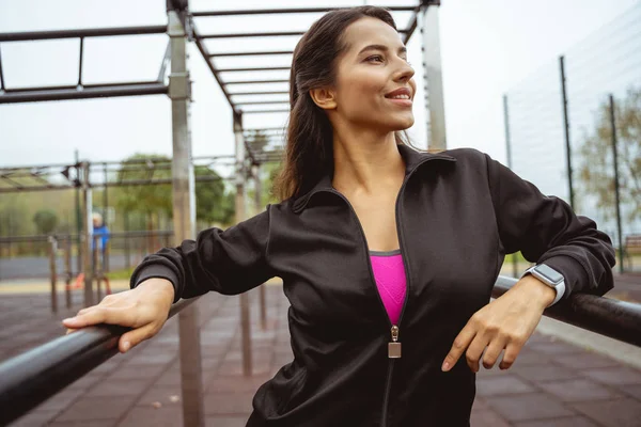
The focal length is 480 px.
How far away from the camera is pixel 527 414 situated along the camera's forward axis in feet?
9.09

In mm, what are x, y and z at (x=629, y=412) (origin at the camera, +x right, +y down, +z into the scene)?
(1730, 1115, 2709)

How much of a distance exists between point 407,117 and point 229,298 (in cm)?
724

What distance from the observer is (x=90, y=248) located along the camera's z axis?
18.5 ft

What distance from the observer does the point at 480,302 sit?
996mm

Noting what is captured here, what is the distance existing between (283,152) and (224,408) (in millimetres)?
2140

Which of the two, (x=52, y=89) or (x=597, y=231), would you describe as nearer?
(x=597, y=231)

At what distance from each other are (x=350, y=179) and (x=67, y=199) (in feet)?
111

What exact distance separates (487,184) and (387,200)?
235mm

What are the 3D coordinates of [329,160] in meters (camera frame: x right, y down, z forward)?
(0.03, -0.15, 1.39)

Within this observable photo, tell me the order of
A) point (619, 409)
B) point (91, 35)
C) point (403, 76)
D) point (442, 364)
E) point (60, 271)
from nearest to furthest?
1. point (442, 364)
2. point (403, 76)
3. point (91, 35)
4. point (619, 409)
5. point (60, 271)

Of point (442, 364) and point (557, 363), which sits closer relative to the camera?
point (442, 364)

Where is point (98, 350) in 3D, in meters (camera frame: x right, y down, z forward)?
(-0.33, 0.21, 0.72)

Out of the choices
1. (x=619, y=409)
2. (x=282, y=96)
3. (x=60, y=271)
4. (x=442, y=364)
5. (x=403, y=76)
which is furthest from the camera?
(x=60, y=271)

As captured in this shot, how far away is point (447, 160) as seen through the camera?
3.74 ft

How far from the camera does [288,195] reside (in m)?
1.38

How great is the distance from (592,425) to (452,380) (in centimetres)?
209

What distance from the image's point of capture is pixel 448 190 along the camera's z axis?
1.10 metres

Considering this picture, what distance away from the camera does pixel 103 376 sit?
3.86 meters

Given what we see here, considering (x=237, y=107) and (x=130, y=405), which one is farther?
(x=237, y=107)

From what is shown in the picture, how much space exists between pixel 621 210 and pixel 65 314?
26.3 ft

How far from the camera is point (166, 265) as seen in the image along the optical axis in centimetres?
114

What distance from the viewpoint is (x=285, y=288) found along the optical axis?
3.86 ft
